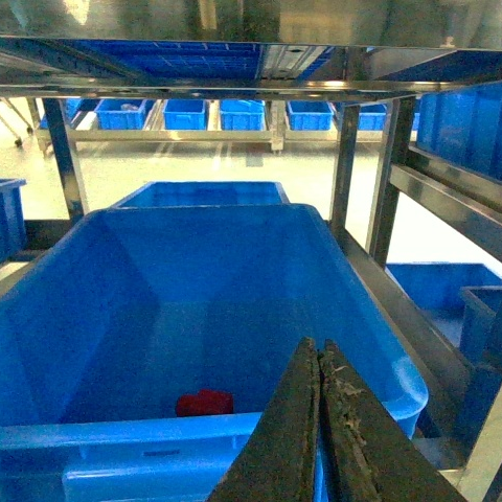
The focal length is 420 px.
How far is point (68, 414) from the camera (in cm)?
45.6
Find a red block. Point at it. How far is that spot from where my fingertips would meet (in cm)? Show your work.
Where the fingertips would meet: at (307, 355), depth ≈ 10.1 cm
Red block: at (204, 402), depth ≈ 43.6 cm
Forward = object depth - fingertip depth = 43.6 - 10.1 = 33.5 cm
Right of the fingertips ≈ -7.8 cm
Down from the fingertips ≈ 12.4 cm
Straight-line distance = √(forward² + right² + down²) = √(33.5² + (-7.8)² + 12.4²) = 36.6 cm
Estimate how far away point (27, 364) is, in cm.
38.5
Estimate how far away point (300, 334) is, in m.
0.610
